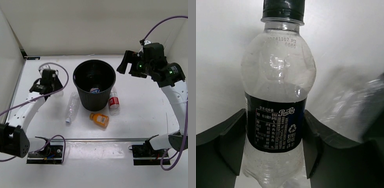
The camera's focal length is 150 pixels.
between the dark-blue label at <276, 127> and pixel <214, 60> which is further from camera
pixel <214, 60>
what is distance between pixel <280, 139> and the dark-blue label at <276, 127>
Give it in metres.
0.010 m
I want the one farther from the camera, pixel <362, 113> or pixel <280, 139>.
pixel <362, 113>
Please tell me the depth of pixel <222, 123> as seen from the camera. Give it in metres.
0.102 m
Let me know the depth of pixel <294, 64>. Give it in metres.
0.101 m
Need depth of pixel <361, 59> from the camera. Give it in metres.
0.222 m
